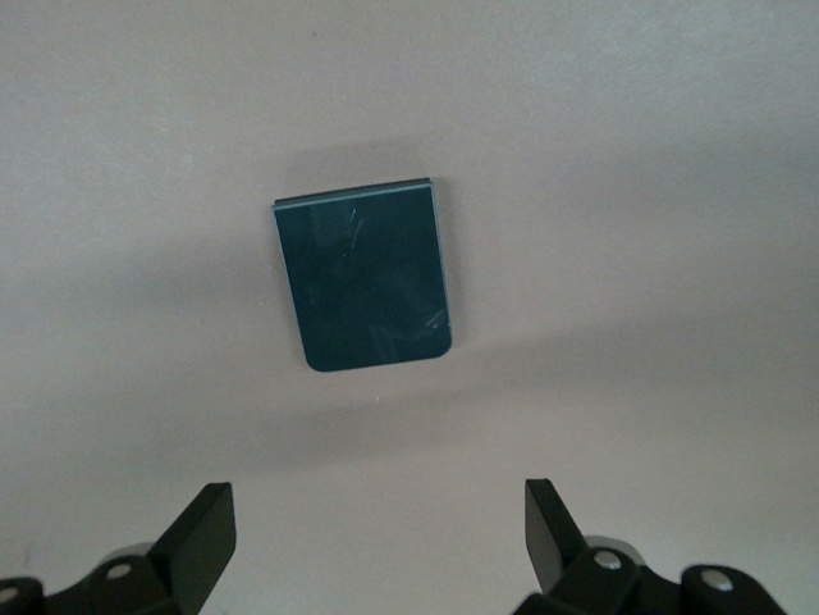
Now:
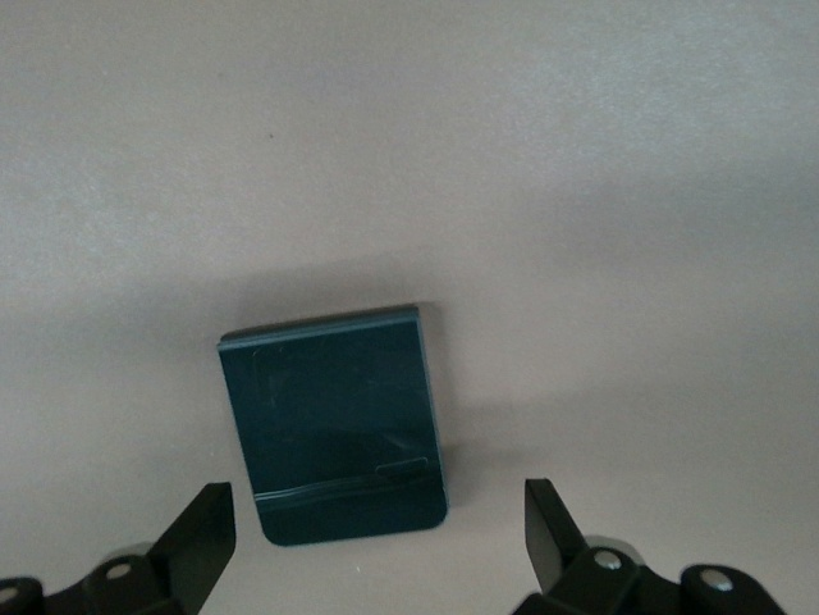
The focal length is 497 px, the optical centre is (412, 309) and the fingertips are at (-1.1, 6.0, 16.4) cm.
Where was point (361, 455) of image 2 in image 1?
[384, 298]
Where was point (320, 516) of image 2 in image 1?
[351, 347]
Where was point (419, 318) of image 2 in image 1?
[433, 187]
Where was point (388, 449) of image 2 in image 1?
[406, 293]
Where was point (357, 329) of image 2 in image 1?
[383, 195]
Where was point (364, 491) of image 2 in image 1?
[385, 328]
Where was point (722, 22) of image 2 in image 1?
out of view
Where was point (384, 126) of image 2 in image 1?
[407, 28]
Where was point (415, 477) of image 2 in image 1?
[426, 317]
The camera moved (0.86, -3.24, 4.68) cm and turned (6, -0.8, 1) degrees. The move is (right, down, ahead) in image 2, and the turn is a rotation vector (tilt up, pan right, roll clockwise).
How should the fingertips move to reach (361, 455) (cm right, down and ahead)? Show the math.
Same point in image 1: (384, 298)
Lens distortion: small
Without the rotation = (384, 298) rotated by (-6, 0.8, -1) degrees = (391, 351)
Parallax in y = 351 - 455 = -104 px
Pixels from centre = 351 - 309 = 42 px
Depth = (focal length * move down - pixels from centre * move ahead) / parallax = (497 * (-3.24) - 42 * 4.68) / (-104) = (-1610.28 - 196.56) / (-104) = -1806.84 / (-104) = 17.4 cm
Right of the camera = (x - centre x) * depth / focal length = (361 - 412) * 17.4 / 497 = -1.8 cm
Down from the camera = (y - centre y) * depth / focal length = (455 - 309) * 17.4 / 497 = 5.1 cm
From the fingertips = (right, down, depth) - fingertips = (-1.8, 5.1, 17.4) - (-1.1, 6.0, 16.4) = (-0.7, -0.9, 1.0) cm
Between the fingers? maybe
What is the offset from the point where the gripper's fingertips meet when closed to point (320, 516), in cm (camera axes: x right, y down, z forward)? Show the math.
Same point in image 1: (351, 347)
Lens distortion: small
Without the rotation = (351, 347) rotated by (-6, 0.8, -1) degrees = (358, 401)
Parallax in y = 401 - 516 = -115 px
Pixels from centre = 401 - 309 = 92 px
Depth = (focal length * move down - pixels from centre * move ahead) / parallax = (497 * (-3.24) - 92 * 4.68) / (-115) = (-1610.28 - 430.56) / (-115) = -2040.84 / (-115) = 17.7 cm
Right of the camera = (x - centre x) * depth / focal length = (320 - 412) * 17.7 / 497 = -3.3 cm
Down from the camera = (y - centre y) * depth / focal length = (516 - 309) * 17.7 / 497 = 7.4 cm
From the fingertips = (right, down, depth) - fingertips = (-3.3, 7.4, 17.7) - (-1.1, 6.0, 16.4) = (-2.2, 1.4, 1.3) cm
Between the fingers? maybe
